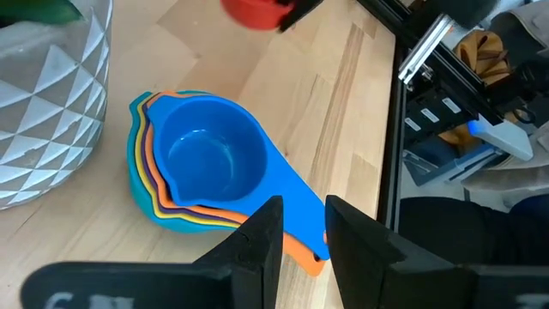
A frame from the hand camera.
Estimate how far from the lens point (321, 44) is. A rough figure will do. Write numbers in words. Three hundred sixty-seven millimetres.
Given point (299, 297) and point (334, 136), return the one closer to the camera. Point (299, 297).
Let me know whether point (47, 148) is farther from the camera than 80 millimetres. Yes.
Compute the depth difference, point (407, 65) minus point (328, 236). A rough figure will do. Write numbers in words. Three hundred forty-two millimetres.
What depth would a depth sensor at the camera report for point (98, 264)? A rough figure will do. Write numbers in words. Thirty-five millimetres.
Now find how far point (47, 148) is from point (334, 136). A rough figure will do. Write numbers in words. Two hundred fifty-six millimetres.
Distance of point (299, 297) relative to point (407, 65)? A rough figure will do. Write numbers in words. Three hundred eighty-six millimetres.
